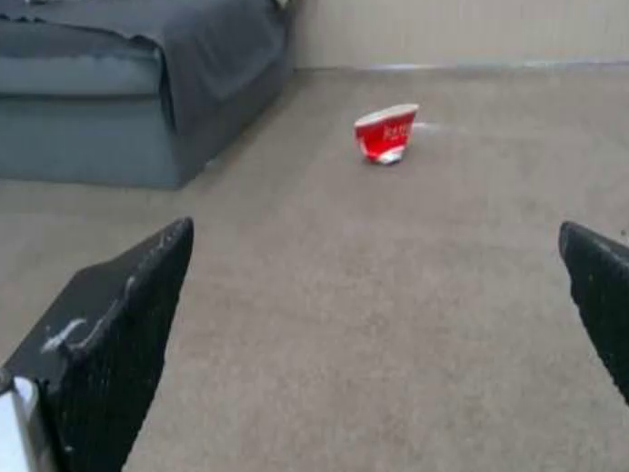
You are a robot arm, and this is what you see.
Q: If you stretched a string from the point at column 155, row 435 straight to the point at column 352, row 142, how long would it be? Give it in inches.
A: 28.0 in
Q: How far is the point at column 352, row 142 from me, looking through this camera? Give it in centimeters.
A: 104.7 cm
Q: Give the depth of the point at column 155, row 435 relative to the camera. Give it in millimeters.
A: 470 mm
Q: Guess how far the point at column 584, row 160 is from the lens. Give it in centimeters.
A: 89.8 cm
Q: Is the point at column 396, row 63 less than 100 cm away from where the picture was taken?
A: no
